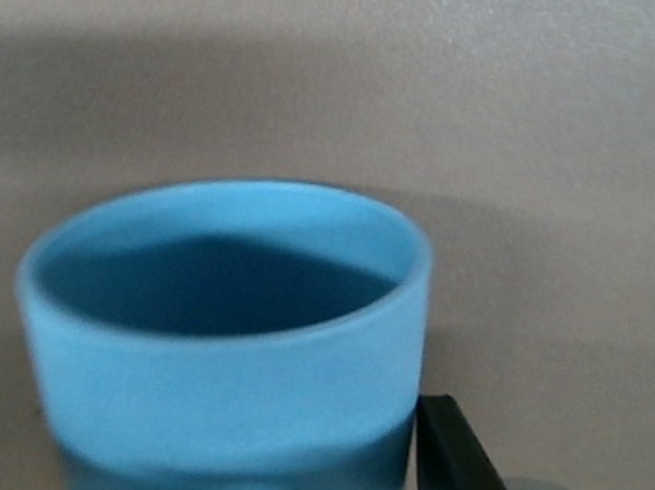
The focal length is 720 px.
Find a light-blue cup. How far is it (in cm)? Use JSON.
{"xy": [232, 459], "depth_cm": 11.6}
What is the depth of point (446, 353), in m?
0.176
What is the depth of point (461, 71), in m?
0.163
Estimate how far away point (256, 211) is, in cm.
16.7
